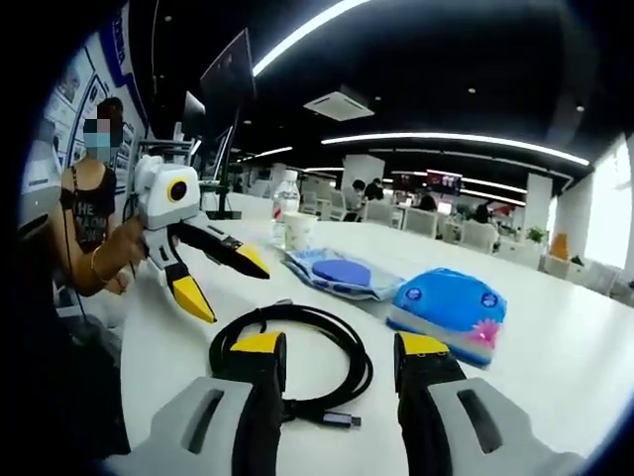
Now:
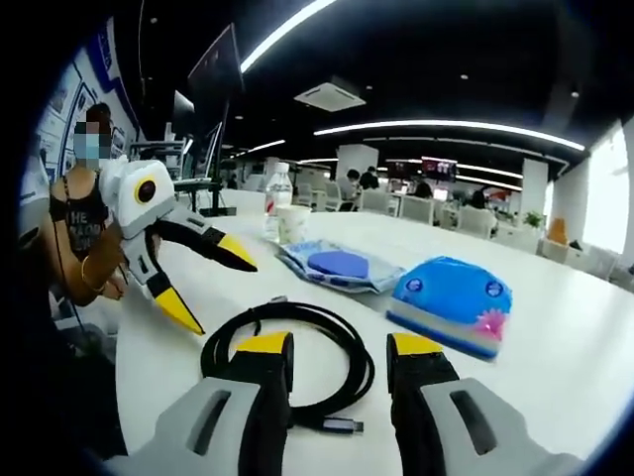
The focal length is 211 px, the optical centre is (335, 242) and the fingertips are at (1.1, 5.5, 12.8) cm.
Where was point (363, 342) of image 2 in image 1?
[363, 344]
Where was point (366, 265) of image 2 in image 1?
[368, 274]
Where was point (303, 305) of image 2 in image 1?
[308, 309]
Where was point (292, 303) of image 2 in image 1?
[297, 306]
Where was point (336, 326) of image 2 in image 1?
[338, 329]
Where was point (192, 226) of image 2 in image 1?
[213, 233]
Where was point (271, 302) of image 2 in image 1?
[277, 304]
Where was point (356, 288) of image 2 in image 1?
[358, 295]
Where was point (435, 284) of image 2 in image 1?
[433, 293]
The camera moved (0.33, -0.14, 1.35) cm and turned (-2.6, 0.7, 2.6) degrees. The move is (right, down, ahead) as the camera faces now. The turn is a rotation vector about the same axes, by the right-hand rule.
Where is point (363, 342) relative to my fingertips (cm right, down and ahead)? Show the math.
In image 1: (363, 344)
Lens distortion: too large to triangulate
Depth ~ 17.7 cm
Right of the camera ~ 2.5 cm
Down from the camera ~ 9.2 cm
Offset = (right, down, depth) - fingertips = (2.5, 9.2, 17.7) - (1.1, 5.5, 12.8) = (1.4, 3.7, 4.9) cm
Between the fingers? no
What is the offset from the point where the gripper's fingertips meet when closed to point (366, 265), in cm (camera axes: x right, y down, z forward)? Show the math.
In image 1: (368, 274)
Lens distortion: small
Corrected for the turn = (368, 274) rotated by (2.6, -0.7, -2.6) degrees = (366, 263)
Parallax in y = 263 - 265 = -2 px, too small to triangulate
Depth ~ 32.5 cm
Right of the camera = (x - centre x) * depth / focal length = (366 - 335) * 32.5 / 211 = 4.8 cm
Down from the camera = (y - centre y) * depth / focal length = (265 - 242) * 32.5 / 211 = 3.5 cm
Offset = (right, down, depth) - fingertips = (4.8, 3.5, 32.5) - (1.1, 5.5, 12.8) = (3.7, -2.0, 19.7) cm
Between the fingers? no
